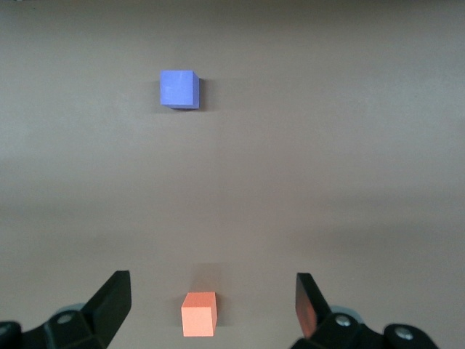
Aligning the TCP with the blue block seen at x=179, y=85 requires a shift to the left.
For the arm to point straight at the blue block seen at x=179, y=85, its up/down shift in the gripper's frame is 0.179 meters up.
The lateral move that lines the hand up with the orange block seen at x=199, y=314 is 0.055 meters left.
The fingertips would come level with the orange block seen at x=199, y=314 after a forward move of 0.362 meters.
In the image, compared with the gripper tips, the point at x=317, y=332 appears lower.
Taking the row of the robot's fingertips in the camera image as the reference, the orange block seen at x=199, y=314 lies below it.
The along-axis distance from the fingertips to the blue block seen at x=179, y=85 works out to 0.357 meters.
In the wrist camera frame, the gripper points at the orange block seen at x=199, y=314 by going down.
